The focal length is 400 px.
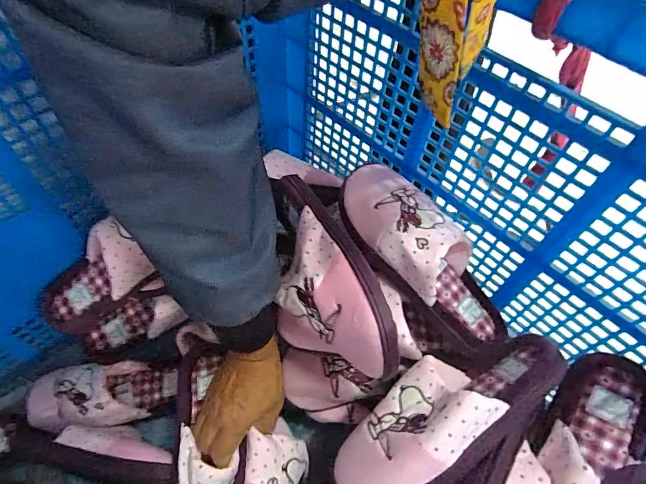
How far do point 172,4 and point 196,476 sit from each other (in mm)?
425

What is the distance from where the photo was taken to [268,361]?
0.432 m

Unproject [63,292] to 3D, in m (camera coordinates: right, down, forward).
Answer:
(-0.323, 0.063, 0.484)

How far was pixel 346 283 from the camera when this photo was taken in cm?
36.3

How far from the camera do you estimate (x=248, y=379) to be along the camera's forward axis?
1.380ft

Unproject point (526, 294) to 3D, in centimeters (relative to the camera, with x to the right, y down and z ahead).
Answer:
(22.9, 5.9, 47.1)

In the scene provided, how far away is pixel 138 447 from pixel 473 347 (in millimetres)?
420

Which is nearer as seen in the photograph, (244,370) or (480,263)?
(244,370)

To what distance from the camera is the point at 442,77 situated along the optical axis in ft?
0.791

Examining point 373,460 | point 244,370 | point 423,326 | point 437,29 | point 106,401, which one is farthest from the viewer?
point 106,401

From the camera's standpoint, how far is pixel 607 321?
41.1 cm

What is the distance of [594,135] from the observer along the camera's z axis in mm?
323

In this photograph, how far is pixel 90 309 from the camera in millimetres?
475

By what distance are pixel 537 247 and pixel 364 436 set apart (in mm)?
256

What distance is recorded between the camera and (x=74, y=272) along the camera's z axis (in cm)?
49.1

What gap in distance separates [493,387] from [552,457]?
7.0 cm

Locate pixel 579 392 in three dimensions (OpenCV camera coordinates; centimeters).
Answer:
(24.1, 14.2, 39.4)

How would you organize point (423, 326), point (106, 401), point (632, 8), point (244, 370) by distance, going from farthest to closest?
point (106, 401) → point (423, 326) → point (244, 370) → point (632, 8)

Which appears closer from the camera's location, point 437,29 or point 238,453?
point 437,29

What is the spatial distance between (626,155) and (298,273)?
27.9cm

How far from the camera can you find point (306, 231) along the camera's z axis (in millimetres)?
407

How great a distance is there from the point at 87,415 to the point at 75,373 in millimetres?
59

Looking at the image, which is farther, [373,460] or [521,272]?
[521,272]
